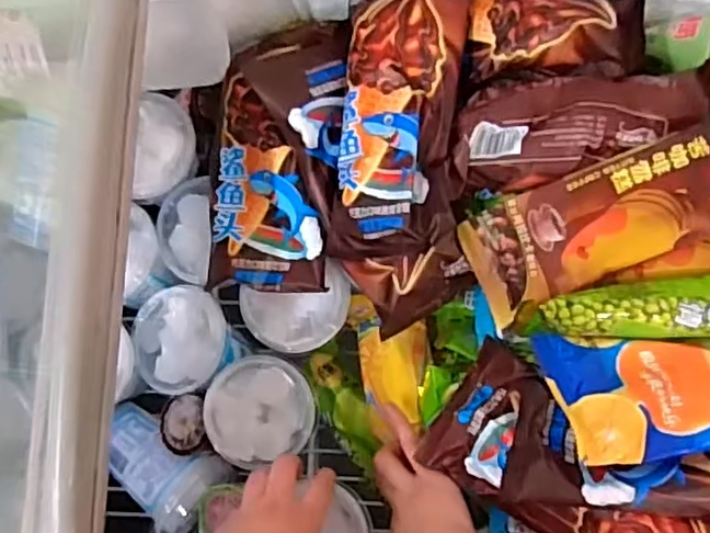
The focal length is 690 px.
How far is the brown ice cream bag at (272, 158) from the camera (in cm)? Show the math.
Endpoints: (293, 25), (267, 291)
Physical size ≈ 20.2 cm
Size in the image = sqrt((293 - 267)^2 + (291 - 25)^2) = 267 px
Depth = focal length * physical size / size in the image = 690 * 20.2 / 267 = 52.2 cm
